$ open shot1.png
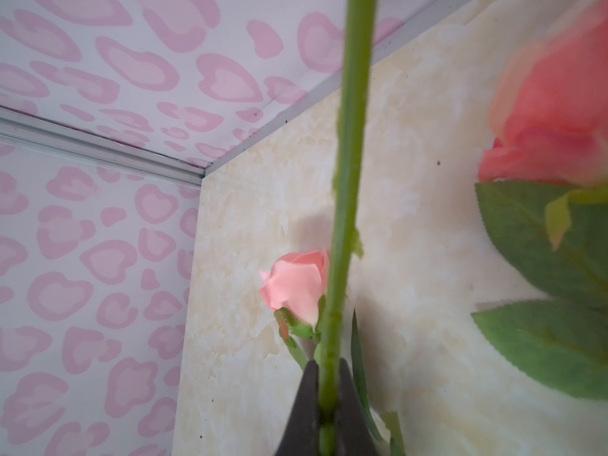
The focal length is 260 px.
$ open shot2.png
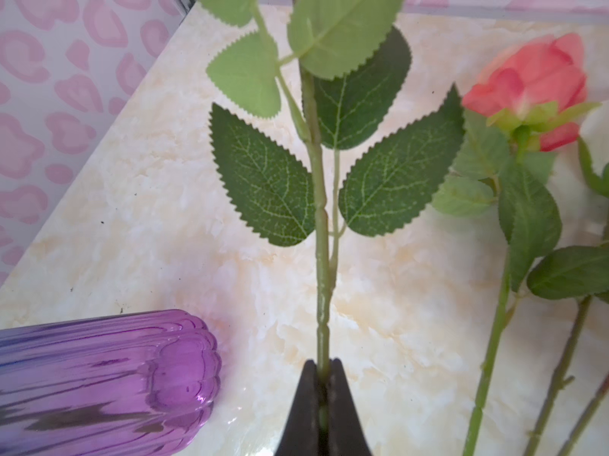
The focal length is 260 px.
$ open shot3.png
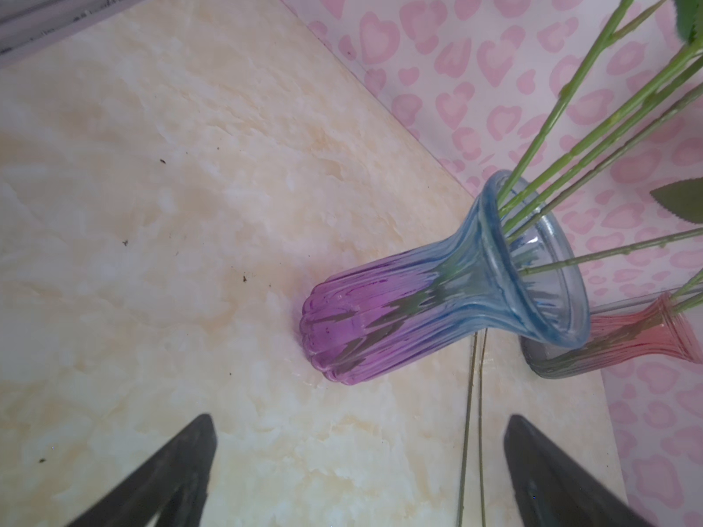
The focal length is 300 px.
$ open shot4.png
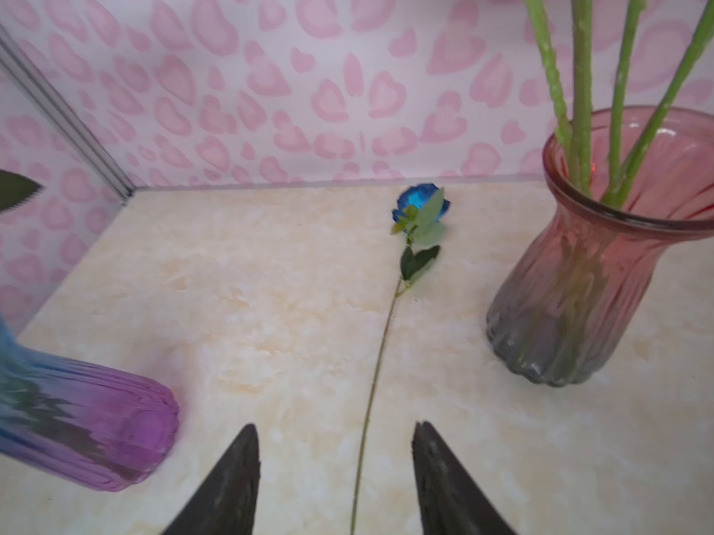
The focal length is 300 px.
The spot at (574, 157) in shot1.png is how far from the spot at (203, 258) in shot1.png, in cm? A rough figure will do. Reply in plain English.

Best guess: 45 cm.

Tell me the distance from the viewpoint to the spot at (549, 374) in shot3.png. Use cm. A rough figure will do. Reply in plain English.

The depth is 53 cm.

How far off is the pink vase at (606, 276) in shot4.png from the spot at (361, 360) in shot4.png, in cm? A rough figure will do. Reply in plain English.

About 24 cm.

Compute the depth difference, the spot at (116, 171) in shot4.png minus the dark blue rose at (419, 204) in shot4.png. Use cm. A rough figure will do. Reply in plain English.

It's 24 cm farther away.

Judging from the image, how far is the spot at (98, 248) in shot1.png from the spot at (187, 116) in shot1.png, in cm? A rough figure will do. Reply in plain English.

Best guess: 28 cm.

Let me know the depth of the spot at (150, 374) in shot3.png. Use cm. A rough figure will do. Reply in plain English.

Somewhere near 22 cm.

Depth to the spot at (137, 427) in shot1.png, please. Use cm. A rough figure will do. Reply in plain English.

48 cm from the camera.

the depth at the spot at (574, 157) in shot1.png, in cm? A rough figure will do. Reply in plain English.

Close to 8 cm.

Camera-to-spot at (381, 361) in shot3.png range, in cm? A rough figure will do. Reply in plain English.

Around 24 cm.

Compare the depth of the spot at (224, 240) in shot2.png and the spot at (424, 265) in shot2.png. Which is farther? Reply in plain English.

The spot at (224, 240) in shot2.png is the farther one.

